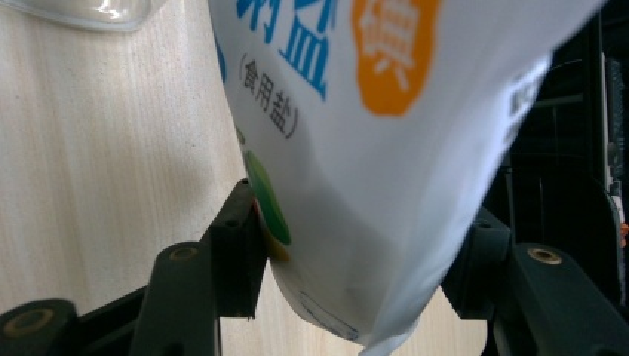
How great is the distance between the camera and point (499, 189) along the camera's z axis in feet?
4.047

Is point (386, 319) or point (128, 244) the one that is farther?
point (128, 244)

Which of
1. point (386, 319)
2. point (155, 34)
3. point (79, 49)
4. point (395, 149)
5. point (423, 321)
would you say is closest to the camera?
point (395, 149)

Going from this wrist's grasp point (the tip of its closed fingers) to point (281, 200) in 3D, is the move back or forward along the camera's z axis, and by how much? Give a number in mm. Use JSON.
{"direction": "back", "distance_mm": 45}

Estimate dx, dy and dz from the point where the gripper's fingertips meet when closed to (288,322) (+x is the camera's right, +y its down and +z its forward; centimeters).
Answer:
(-2.6, 9.0, 10.1)

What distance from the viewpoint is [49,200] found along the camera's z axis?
129 millimetres

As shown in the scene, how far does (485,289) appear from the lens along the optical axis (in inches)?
2.98

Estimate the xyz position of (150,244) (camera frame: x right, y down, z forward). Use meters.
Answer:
(-0.079, 0.032, 0.155)

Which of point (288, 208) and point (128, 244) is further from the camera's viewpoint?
point (128, 244)

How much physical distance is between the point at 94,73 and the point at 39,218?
0.065m

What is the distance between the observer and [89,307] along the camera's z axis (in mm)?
137

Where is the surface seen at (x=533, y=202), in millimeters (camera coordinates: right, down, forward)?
(870, 98, 1270)

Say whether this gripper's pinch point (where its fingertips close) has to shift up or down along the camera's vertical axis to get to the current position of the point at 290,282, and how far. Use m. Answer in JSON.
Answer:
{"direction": "down", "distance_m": 0.021}

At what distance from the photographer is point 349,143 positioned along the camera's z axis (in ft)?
0.170

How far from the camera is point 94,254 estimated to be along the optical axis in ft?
0.455

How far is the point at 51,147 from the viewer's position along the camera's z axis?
13.0 cm

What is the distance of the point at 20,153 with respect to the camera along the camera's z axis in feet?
0.404

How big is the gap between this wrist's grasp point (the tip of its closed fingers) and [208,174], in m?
0.094

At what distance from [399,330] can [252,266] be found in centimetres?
3.8

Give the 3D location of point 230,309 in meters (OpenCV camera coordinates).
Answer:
(-0.020, 0.031, 0.077)

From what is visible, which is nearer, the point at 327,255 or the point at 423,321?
the point at 327,255

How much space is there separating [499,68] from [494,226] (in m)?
0.045

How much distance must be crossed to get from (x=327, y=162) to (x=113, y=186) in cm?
13.0

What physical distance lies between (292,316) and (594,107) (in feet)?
3.349

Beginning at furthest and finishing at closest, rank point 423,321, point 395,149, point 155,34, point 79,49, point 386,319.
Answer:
point 423,321 → point 155,34 → point 79,49 → point 386,319 → point 395,149

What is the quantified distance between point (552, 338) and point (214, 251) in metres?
0.064

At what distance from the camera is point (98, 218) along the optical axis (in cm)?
14.0
